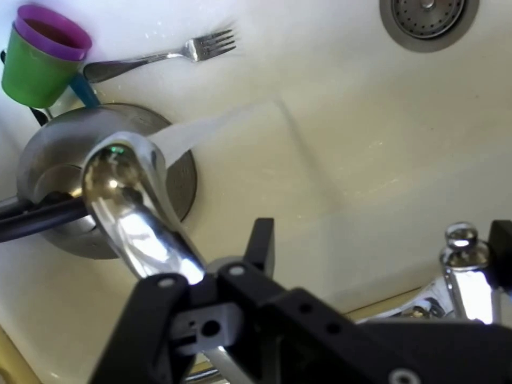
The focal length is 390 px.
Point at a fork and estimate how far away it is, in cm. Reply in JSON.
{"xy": [205, 47], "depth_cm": 47.9}
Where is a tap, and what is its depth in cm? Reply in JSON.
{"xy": [465, 254], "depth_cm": 15.2}
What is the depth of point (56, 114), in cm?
52.8
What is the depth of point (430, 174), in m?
0.488
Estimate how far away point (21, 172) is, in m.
0.431
